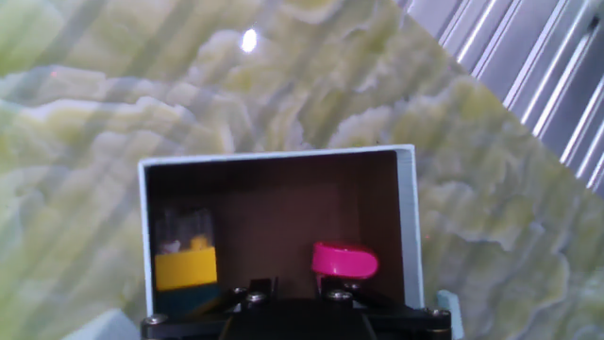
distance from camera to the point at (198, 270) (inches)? approx. 9.2 inches
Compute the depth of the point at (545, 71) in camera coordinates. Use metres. approx. 0.368 metres
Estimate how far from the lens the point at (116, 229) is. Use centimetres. approx. 25.3 centimetres
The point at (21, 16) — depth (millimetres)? approx. 237 millimetres
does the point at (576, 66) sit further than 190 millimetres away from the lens yes
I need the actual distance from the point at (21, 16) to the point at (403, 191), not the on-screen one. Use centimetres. approx. 23.6 centimetres
